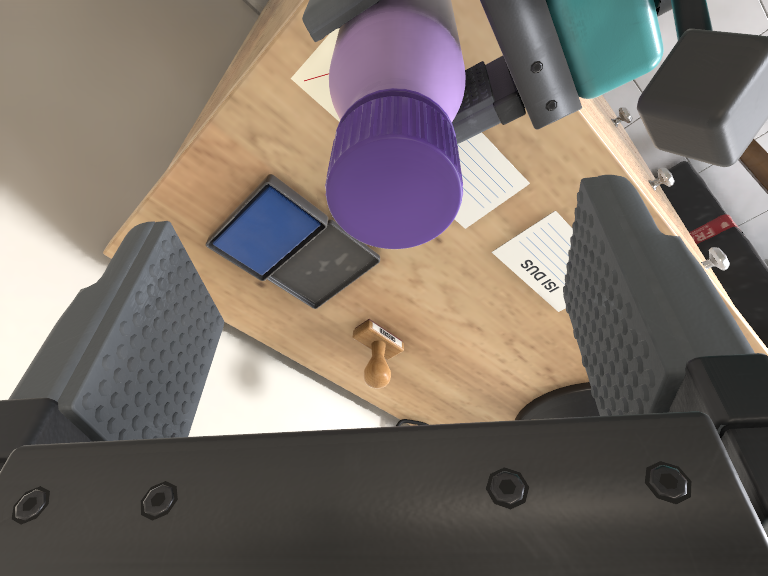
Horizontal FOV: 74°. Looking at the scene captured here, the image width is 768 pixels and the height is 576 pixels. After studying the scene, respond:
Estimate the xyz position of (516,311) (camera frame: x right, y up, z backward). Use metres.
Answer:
(0.155, -0.027, -0.600)

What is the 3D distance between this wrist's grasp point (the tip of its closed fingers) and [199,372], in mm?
54

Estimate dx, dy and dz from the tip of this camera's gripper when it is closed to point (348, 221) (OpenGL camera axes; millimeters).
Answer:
(-9, 13, -24)

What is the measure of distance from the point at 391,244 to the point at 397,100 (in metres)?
0.043

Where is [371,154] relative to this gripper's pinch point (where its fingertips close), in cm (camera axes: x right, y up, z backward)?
(-0.2, 2.9, -0.8)

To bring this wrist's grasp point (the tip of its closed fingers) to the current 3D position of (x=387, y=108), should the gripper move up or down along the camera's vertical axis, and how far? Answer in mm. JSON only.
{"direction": "up", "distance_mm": 44}

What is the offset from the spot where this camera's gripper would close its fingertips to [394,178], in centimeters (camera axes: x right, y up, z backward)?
(0.5, 2.3, -1.3)

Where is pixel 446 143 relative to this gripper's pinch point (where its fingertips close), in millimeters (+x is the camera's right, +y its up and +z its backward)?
(19, 34, -15)

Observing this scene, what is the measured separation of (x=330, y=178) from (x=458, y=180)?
0.036m

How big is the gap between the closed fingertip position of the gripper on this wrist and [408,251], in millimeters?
411

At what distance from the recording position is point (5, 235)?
0.510m

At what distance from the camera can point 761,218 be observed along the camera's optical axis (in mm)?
1650

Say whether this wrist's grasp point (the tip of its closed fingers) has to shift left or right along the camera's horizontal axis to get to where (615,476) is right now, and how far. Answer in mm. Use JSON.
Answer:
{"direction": "right", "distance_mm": 28}

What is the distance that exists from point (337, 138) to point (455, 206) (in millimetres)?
41

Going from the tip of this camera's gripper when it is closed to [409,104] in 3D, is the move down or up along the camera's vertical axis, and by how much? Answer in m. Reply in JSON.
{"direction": "up", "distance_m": 0.046}

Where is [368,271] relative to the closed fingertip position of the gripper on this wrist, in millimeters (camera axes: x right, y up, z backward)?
(-15, 11, -431)

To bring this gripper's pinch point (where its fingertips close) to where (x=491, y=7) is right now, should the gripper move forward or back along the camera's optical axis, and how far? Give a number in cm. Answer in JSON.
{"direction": "forward", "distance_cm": 5.3}

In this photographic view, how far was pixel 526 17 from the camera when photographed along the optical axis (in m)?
0.186

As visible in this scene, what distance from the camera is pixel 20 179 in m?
0.551

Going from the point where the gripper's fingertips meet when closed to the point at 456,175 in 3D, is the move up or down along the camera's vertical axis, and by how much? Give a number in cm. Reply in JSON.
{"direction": "up", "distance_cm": 2.4}
